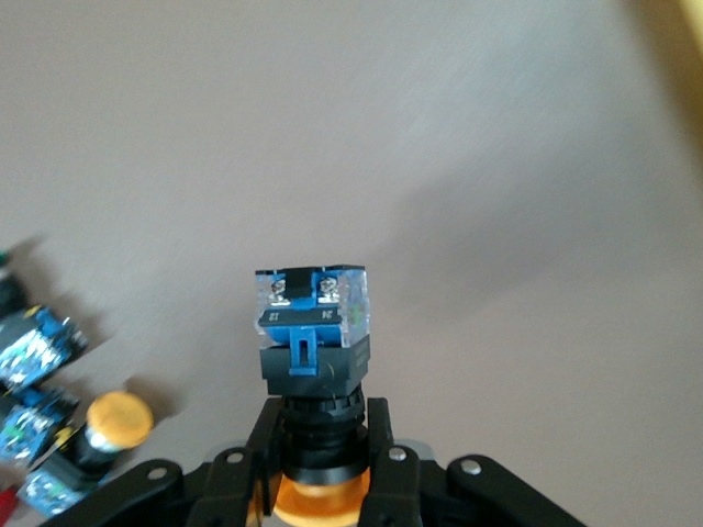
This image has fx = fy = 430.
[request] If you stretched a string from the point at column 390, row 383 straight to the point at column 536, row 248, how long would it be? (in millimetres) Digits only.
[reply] 126
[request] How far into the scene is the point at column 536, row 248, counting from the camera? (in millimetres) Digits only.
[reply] 265
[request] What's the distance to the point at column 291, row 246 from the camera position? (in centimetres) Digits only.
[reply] 26.2
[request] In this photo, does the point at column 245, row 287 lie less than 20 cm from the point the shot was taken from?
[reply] no
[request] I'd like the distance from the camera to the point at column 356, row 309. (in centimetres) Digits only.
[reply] 13.3
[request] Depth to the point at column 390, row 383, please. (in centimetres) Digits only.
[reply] 27.6
